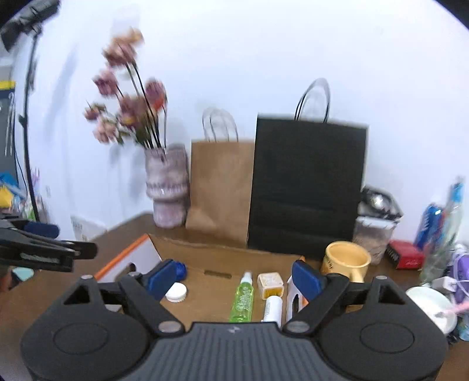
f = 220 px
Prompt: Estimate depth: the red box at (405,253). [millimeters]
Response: 428 millimetres.

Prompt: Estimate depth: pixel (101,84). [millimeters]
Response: 410 millimetres.

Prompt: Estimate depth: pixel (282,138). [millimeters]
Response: 454 millimetres.

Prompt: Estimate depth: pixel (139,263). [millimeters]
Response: 404 millimetres.

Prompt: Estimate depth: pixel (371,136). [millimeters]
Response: 461 millimetres.

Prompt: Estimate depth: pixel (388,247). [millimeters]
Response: 486 millimetres.

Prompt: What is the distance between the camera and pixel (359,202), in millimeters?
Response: 423 millimetres.

